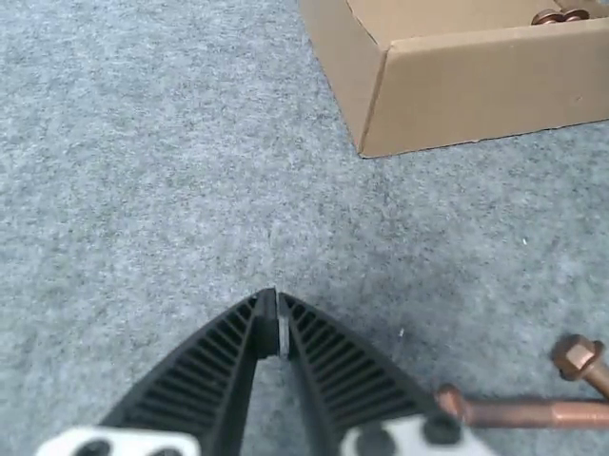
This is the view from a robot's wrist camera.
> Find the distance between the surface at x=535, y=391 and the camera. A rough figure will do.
0.17 metres
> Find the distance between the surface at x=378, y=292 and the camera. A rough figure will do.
0.19 metres
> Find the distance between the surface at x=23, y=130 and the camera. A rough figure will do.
0.22 metres
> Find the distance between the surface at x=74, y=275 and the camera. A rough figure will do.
0.18 metres
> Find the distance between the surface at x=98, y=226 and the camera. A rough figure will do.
0.20 metres
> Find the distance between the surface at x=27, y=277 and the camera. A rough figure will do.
0.18 metres
